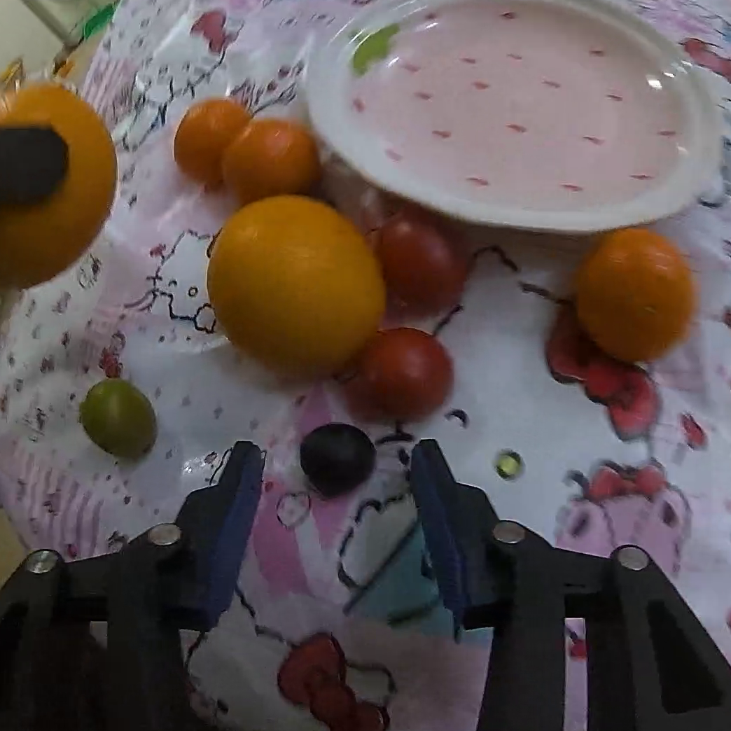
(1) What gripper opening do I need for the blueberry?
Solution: 2.4 cm
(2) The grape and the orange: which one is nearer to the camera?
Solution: The orange
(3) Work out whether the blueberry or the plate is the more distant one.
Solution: The plate
